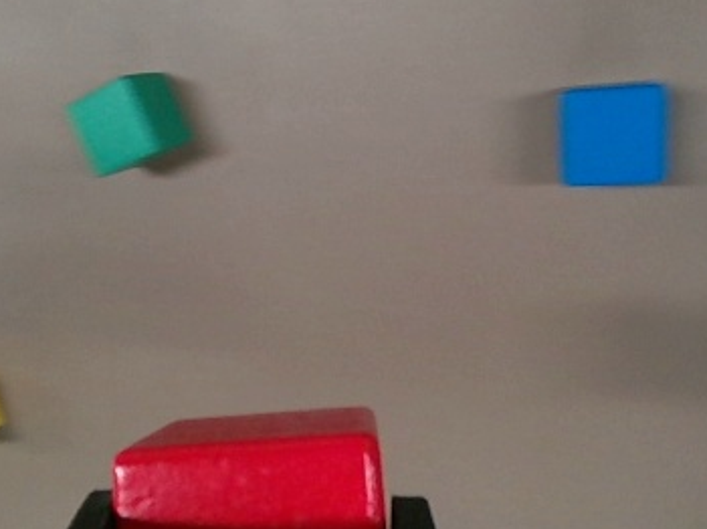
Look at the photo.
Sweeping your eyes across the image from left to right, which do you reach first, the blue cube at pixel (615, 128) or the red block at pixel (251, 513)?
The red block.
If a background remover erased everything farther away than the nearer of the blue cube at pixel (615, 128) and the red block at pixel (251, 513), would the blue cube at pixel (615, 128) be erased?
Yes.
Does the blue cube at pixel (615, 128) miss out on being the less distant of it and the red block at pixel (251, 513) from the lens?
Yes.
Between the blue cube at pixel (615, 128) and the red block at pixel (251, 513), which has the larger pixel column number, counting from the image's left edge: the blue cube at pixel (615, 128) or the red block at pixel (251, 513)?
The blue cube.
